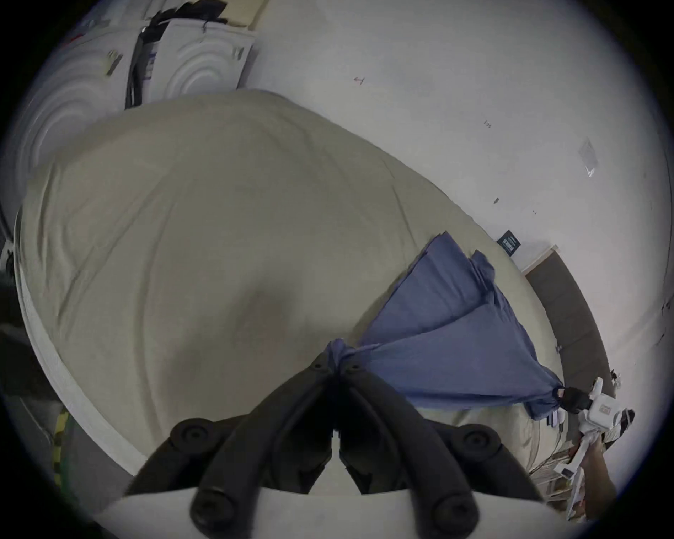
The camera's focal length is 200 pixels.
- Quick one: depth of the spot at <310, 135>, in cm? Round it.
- Approx. 47 cm.
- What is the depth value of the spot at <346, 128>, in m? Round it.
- Approx. 0.88 m.
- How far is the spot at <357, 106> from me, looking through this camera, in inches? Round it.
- Approx. 31 in.
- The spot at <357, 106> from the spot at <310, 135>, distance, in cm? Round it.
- Approx. 58 cm.
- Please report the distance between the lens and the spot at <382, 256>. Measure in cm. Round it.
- Approx. 28 cm.
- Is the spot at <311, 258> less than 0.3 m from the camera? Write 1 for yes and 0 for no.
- 1
